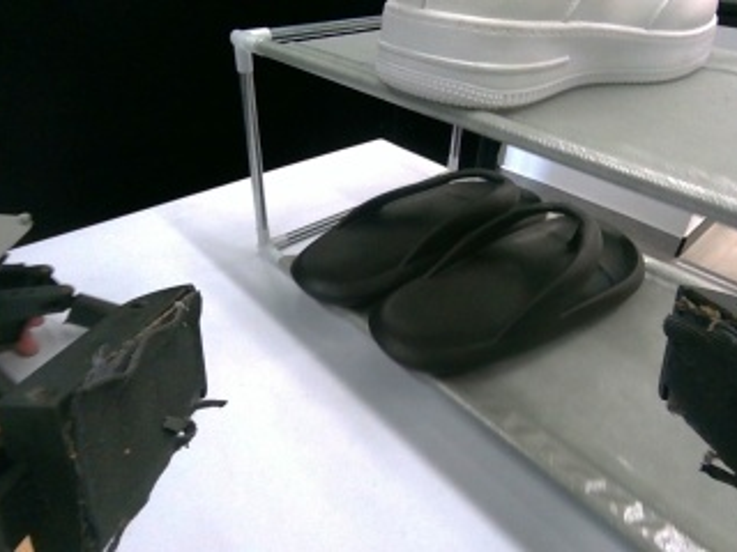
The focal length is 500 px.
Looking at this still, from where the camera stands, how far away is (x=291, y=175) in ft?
1.978

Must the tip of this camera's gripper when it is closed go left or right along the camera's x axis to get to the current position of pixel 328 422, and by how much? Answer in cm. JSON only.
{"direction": "left", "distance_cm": 3.9}

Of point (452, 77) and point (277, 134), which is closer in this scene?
point (452, 77)

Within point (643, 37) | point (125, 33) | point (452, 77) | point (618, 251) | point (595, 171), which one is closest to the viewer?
point (595, 171)

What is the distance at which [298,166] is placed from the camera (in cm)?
62.3

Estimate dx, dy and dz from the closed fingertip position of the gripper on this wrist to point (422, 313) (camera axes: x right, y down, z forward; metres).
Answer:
(0.025, 0.020, 0.239)

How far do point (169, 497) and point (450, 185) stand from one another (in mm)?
347

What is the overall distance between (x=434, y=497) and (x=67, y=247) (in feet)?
1.338

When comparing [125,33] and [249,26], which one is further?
[249,26]

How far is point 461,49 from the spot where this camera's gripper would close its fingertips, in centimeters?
14.8

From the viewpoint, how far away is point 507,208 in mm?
420

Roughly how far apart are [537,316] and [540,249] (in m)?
0.085

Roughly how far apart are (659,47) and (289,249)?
0.329 meters

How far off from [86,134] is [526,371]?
109.4 centimetres

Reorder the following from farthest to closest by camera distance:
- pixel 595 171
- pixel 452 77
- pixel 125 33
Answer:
1. pixel 125 33
2. pixel 452 77
3. pixel 595 171

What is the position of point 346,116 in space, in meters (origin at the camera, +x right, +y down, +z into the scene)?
(-0.063, -0.478, 1.498)

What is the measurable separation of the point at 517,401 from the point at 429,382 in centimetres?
5.9

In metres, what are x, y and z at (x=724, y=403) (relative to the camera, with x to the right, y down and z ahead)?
(0.055, 0.020, 0.075)

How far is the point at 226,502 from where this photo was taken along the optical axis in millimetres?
278

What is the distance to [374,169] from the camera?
0.619 meters

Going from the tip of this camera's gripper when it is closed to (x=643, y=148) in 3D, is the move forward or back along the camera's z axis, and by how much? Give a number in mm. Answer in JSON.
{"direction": "forward", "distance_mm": 91}

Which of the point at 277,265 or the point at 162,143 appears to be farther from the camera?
the point at 162,143

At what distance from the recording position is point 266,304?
413mm

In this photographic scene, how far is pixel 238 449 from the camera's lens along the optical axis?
30.5 centimetres

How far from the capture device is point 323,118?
1.449 m

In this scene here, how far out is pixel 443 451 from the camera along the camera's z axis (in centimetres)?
30.1

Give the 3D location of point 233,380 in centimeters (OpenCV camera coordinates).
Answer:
(-9.2, 7.2, 34.8)
